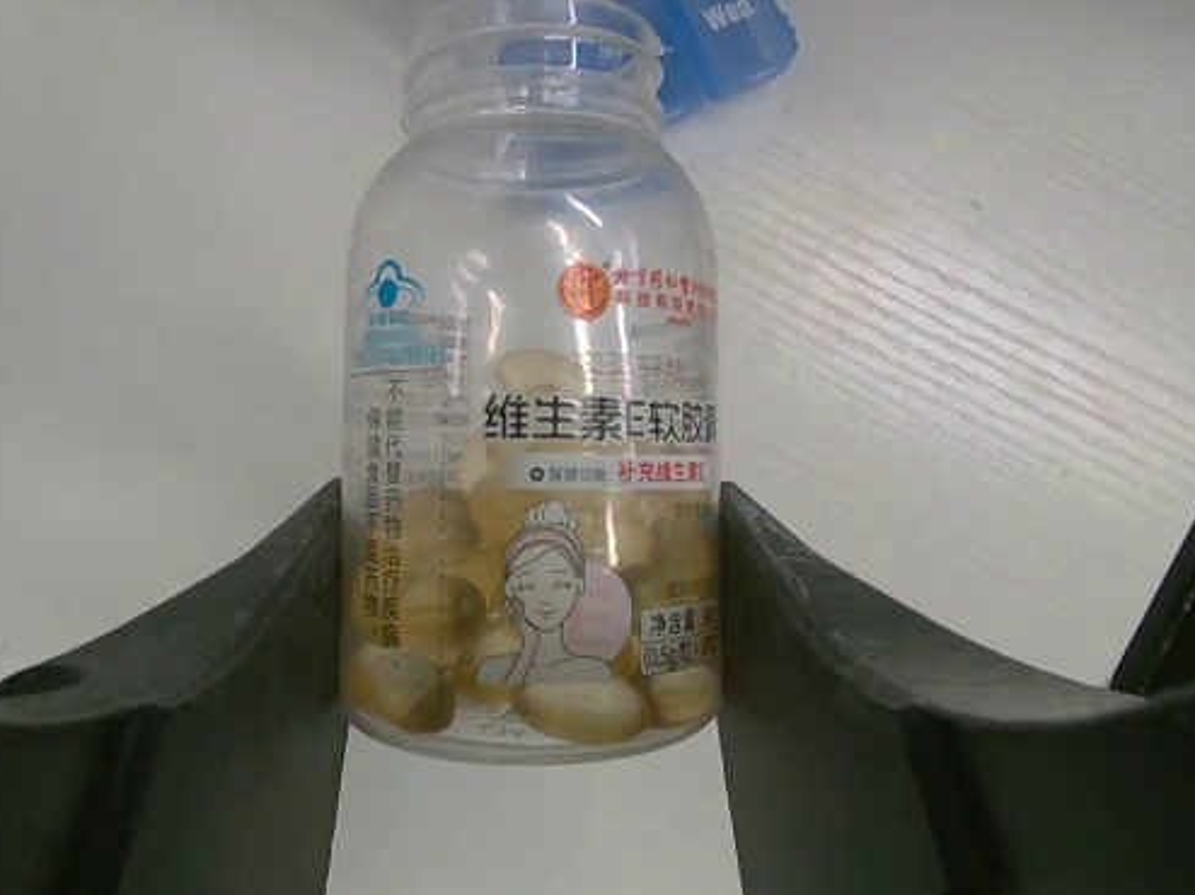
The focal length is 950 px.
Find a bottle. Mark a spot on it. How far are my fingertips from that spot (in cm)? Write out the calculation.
Where the fingertips would meet: pixel (540, 504), depth ≈ 14.9 cm
Bottle: pixel (535, 289), depth ≈ 11.0 cm
Ahead = object depth - fingertip depth = 11.0 - 14.9 = -3.9 cm
Right of the fingertips ≈ 0.0 cm
Down from the fingertips ≈ -3.0 cm
Distance = √(ahead² + right² + down²) = √((-3.9)² + 0.0² + (-3.0)²) = 4.9 cm
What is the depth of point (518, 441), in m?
0.11
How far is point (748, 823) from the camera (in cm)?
11.4
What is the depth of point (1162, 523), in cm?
27.9
